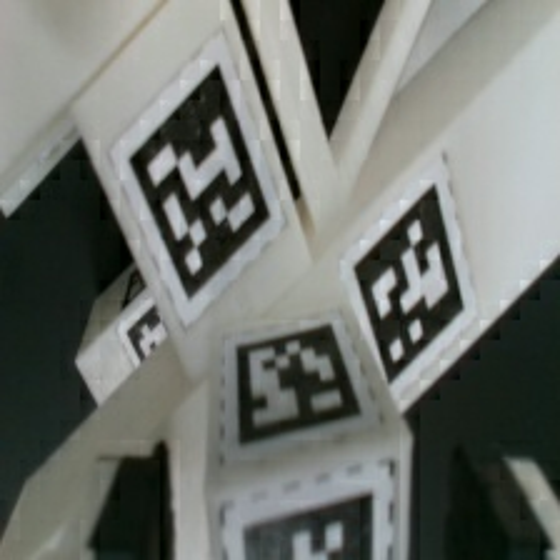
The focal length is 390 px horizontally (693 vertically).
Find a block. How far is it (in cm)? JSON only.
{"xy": [311, 456], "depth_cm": 5.9}
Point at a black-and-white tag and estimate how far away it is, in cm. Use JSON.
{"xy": [196, 173], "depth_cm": 7.9}
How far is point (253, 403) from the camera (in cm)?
6.7
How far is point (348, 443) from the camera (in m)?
0.060
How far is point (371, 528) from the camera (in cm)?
6.3
